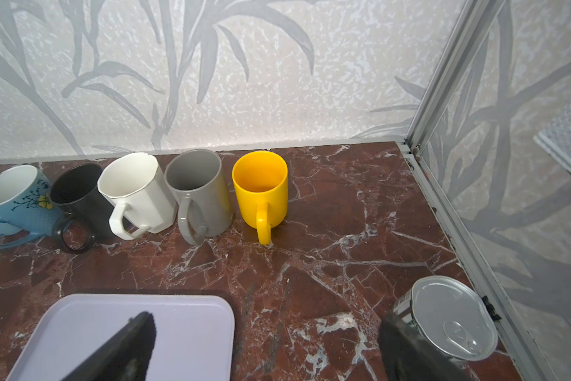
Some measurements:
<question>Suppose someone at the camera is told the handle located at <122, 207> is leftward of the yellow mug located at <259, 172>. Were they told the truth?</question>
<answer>Yes</answer>
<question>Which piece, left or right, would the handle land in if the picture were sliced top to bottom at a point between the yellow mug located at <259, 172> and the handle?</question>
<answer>Left</answer>
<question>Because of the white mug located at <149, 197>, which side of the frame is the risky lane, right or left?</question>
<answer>Left</answer>
